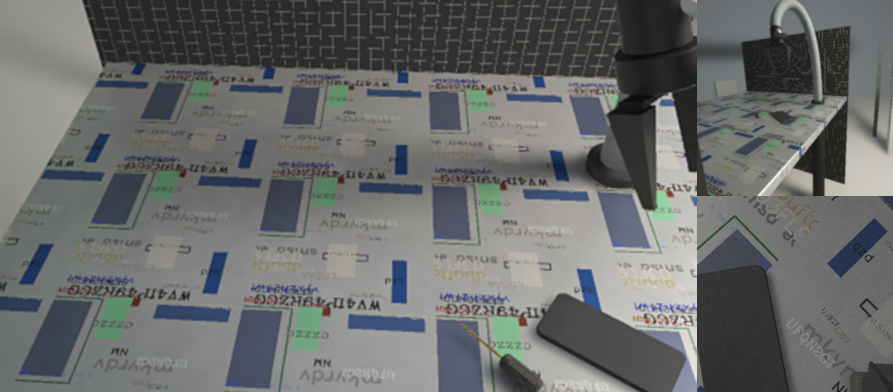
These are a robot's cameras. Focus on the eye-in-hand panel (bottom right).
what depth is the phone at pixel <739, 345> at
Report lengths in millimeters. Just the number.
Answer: 352
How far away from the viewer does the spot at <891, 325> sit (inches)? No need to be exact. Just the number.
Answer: 15
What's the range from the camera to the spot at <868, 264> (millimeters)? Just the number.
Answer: 396
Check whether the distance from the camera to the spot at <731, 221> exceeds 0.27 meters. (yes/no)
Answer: yes
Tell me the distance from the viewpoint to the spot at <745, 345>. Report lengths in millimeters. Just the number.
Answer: 353
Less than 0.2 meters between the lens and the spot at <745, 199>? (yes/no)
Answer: no
